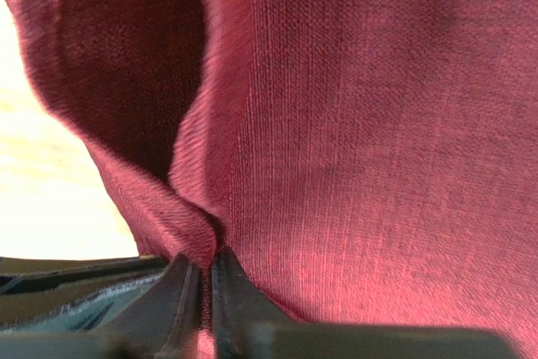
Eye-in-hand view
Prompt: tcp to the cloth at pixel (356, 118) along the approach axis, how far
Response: 0.5 inches

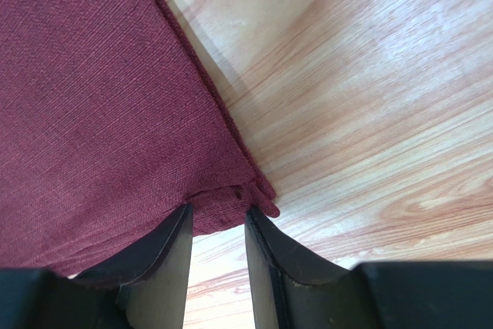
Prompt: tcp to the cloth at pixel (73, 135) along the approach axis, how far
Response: 1.2 inches

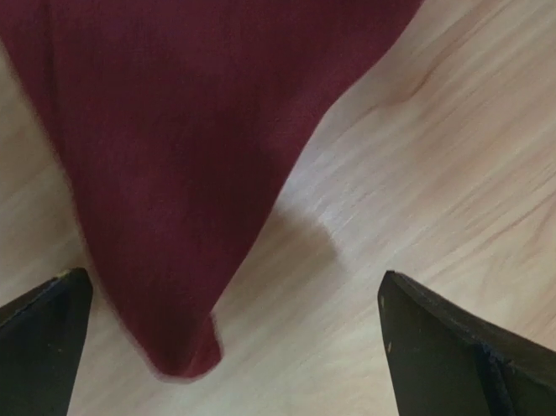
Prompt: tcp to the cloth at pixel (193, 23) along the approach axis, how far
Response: 2.0 inches

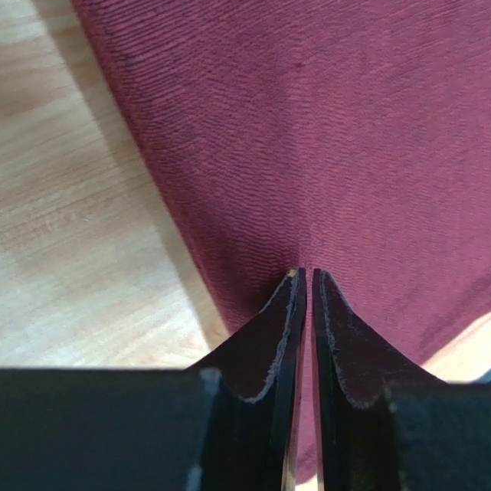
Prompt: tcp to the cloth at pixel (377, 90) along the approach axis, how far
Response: 2.0 inches

